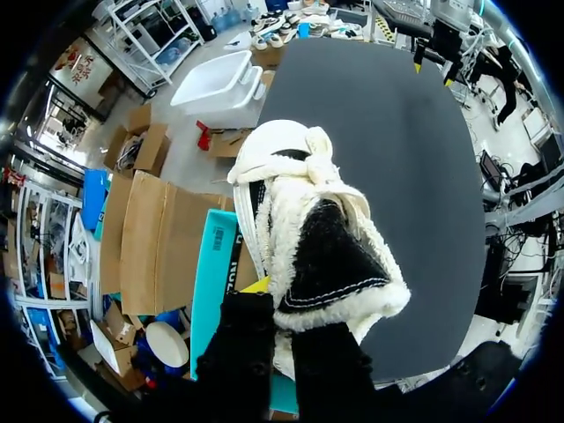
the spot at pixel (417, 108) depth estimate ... 399 millimetres
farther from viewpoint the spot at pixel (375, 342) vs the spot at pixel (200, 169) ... The spot at pixel (200, 169)
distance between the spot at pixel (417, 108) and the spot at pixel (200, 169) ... 1473 millimetres
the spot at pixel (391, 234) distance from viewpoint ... 349 millimetres
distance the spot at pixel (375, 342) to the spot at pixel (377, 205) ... 314 millimetres
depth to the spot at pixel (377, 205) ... 369 millimetres
